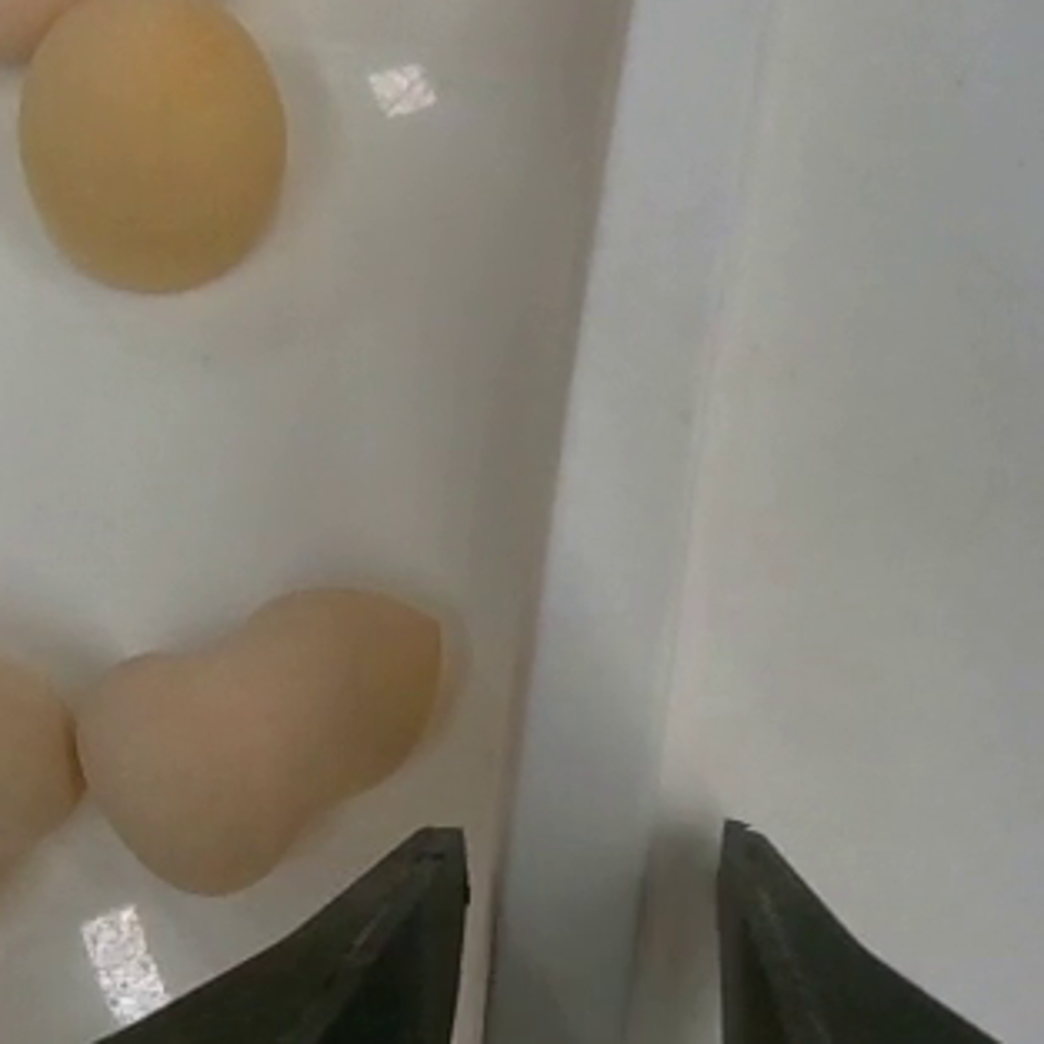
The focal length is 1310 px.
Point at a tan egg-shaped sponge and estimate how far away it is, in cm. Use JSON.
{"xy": [151, 98], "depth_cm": 19.1}
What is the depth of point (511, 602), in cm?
23.0
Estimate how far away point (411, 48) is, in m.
0.23
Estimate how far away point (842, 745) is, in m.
0.20
